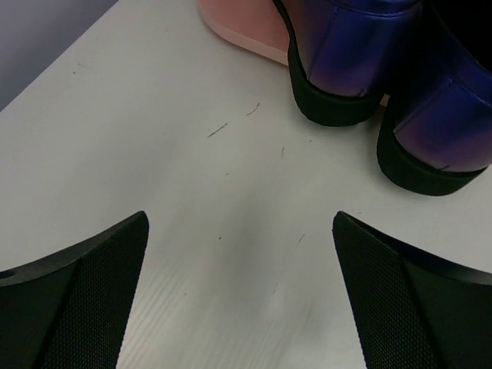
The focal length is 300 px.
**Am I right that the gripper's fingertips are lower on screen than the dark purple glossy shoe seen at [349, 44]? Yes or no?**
yes

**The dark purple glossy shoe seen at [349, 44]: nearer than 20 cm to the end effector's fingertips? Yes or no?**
yes

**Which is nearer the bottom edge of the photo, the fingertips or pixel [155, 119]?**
the fingertips

